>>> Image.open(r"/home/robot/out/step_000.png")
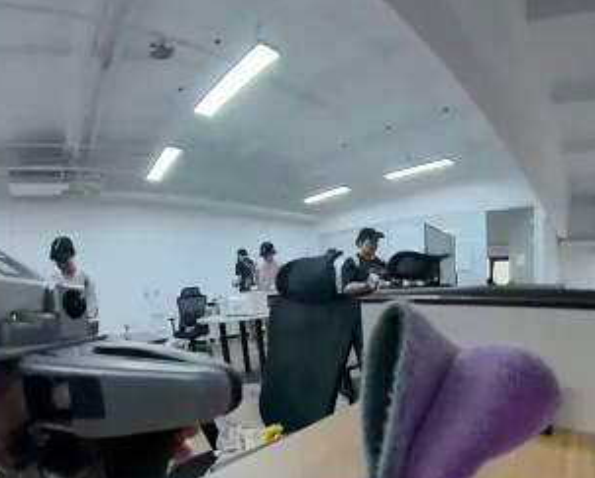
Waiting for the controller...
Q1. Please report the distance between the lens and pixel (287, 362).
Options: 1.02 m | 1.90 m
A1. 1.02 m

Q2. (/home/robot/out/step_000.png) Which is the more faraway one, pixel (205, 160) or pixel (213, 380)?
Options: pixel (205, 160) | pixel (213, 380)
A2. pixel (205, 160)

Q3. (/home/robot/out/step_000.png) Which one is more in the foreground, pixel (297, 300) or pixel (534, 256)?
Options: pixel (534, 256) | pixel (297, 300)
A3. pixel (297, 300)

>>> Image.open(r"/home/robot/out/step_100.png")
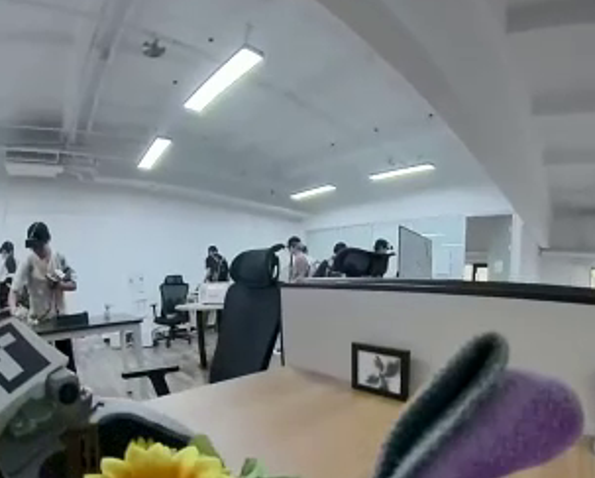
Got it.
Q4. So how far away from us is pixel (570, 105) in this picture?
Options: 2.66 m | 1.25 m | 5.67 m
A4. 2.66 m

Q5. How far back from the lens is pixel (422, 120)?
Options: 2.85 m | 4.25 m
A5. 4.25 m

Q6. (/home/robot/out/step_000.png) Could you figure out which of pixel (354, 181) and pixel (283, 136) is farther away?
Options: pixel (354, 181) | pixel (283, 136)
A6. pixel (354, 181)

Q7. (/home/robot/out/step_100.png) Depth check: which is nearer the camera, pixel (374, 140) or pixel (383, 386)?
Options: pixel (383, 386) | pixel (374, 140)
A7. pixel (383, 386)

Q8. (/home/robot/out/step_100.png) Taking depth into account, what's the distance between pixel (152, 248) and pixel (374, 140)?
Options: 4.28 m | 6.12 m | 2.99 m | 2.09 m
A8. 4.28 m

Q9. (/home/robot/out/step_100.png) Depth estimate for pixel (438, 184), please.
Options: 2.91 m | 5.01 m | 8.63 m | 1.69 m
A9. 5.01 m

